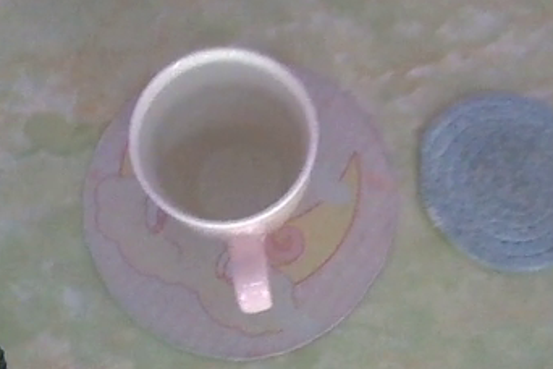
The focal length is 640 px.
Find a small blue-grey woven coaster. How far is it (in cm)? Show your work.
Pixel: (508, 182)
Endpoints: (508, 94), (508, 271)
Span in the image = 271 − 94 = 177 px
Real span ≈ 10.7 cm
Distance from the camera = focal length × real span ÷ span in the image = 640 × 10.7 ÷ 177 = 38.7 cm
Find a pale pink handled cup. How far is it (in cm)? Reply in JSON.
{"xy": [223, 143], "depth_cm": 37.8}
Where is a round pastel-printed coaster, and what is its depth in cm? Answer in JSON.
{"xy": [338, 248], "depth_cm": 36.2}
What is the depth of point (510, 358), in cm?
34.6
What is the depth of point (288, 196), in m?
0.27
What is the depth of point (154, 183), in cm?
27.6
